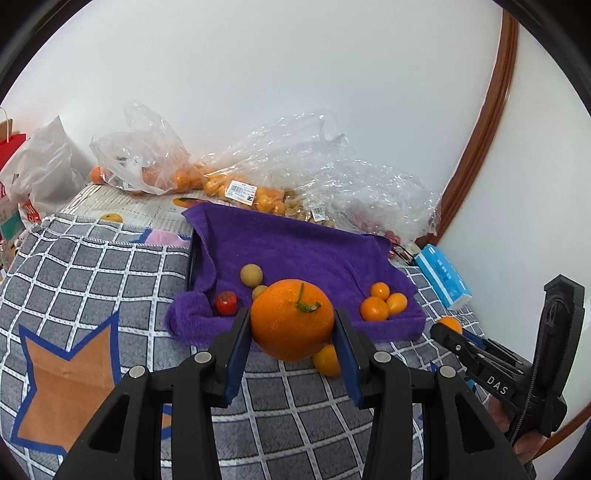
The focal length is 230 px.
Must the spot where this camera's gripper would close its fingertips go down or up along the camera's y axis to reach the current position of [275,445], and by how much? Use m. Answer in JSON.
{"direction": "down", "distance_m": 0.115}

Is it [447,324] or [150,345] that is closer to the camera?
[150,345]

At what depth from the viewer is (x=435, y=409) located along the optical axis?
0.052m

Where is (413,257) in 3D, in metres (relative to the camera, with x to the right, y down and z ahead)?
(0.316, 0.000, 0.530)

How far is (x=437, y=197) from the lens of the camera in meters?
0.543

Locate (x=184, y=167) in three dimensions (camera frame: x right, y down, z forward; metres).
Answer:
(-0.211, -0.176, 0.385)

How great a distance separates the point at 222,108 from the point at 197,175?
0.154m

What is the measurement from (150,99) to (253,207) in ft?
1.111

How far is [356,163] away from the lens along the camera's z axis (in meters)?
0.407

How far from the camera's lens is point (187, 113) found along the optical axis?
0.367m

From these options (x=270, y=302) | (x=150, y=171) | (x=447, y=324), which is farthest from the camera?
(x=150, y=171)

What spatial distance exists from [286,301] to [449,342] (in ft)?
0.557

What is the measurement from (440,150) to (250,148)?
0.566m

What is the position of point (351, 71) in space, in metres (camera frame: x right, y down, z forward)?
(0.134, -0.417, 0.369)

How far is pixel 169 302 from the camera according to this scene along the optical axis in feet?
0.659

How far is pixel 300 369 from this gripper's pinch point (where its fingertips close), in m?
0.110

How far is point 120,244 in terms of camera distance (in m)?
0.229

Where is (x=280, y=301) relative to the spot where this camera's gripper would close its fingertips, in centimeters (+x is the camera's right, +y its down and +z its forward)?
(-0.5, -1.5, -3.0)

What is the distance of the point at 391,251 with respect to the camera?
49.3 cm

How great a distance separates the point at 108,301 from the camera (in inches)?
6.74

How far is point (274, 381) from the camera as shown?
0.187 m

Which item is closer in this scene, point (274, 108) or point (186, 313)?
point (186, 313)

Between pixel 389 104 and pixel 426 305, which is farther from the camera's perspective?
pixel 389 104

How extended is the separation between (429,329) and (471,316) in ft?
0.817

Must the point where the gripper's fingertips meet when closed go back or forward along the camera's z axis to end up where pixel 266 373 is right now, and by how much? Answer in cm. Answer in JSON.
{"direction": "forward", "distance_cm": 5.9}

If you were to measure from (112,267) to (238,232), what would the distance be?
189 mm

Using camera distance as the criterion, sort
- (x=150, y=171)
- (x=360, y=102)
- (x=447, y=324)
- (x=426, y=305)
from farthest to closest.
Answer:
1. (x=360, y=102)
2. (x=426, y=305)
3. (x=150, y=171)
4. (x=447, y=324)
